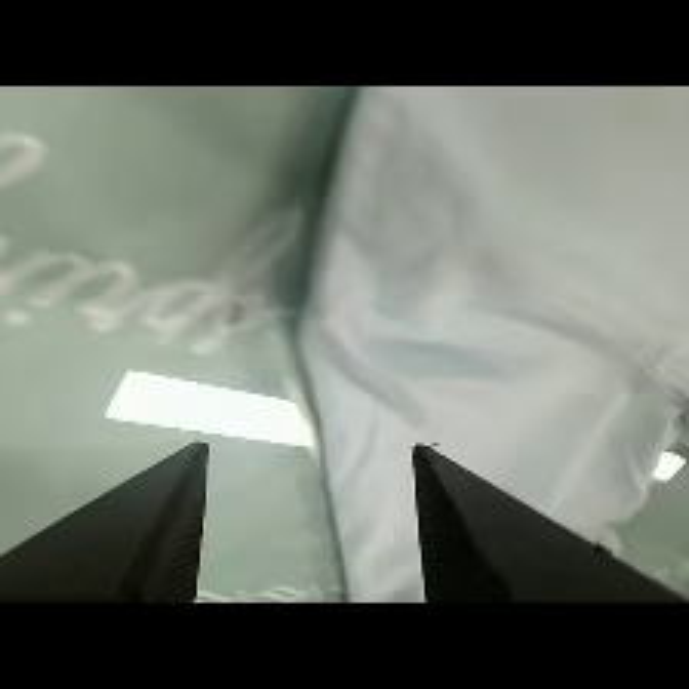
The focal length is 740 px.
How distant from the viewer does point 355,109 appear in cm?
17.9

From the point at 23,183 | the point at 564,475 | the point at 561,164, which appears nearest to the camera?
the point at 23,183

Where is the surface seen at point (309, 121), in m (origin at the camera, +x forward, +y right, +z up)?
(0.175, -0.003, 0.056)

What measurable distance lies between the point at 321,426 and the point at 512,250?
3.23 inches

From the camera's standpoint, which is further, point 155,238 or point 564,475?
point 564,475

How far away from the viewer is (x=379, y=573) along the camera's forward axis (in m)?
0.307

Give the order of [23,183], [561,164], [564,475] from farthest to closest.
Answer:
1. [564,475]
2. [561,164]
3. [23,183]

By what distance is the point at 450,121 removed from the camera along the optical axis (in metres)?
0.194

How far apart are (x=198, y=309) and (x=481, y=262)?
0.300ft

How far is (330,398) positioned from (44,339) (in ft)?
0.298

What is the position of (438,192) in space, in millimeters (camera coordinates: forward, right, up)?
(206, 33, 46)

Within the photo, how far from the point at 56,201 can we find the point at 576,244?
0.166 meters

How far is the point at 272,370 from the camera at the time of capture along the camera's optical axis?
21.5cm

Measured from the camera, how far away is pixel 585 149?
0.223m

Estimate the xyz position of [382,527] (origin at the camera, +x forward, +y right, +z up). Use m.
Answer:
(0.288, 0.024, -0.067)

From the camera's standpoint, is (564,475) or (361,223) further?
(564,475)

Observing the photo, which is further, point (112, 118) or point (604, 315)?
point (604, 315)

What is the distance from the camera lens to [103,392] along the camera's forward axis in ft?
0.633

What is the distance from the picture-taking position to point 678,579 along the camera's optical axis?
47.7 centimetres

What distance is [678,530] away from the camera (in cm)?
43.3

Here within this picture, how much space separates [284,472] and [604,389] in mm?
145

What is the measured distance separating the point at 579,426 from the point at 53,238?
23.3cm

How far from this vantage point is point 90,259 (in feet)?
0.558
